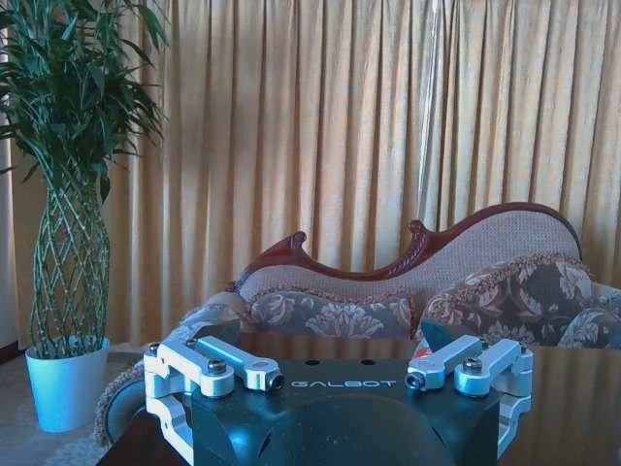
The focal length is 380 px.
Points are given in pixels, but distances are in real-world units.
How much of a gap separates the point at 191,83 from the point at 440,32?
153.2 cm

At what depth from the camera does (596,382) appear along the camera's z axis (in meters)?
0.523

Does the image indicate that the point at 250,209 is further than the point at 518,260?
Yes

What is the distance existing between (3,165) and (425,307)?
2.456 m

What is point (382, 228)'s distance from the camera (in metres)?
2.383

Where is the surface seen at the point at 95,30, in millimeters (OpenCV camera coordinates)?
(-973, -933, 1699)

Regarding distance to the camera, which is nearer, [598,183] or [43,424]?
[43,424]

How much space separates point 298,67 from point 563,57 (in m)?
1.617

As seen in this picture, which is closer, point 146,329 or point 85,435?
point 85,435

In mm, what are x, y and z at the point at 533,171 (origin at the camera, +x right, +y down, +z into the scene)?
(1385, -423, 2388)

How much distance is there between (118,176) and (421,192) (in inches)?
73.96

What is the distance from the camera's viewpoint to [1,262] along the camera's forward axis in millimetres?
2314

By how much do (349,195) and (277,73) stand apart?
0.860m

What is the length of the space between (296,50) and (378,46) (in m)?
0.497

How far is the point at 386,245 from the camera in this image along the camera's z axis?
2.388 meters

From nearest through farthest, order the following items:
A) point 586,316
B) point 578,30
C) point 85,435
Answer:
1. point 586,316
2. point 85,435
3. point 578,30

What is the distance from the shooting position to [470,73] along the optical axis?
232.4 cm

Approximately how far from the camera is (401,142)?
7.608 ft

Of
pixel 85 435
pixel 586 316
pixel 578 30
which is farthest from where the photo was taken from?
pixel 578 30

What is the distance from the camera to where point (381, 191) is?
7.743 ft

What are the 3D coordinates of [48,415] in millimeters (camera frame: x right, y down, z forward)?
(-1166, 777, 1673)

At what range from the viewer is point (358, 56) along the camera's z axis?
90.46 inches

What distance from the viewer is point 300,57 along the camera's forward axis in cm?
230.1
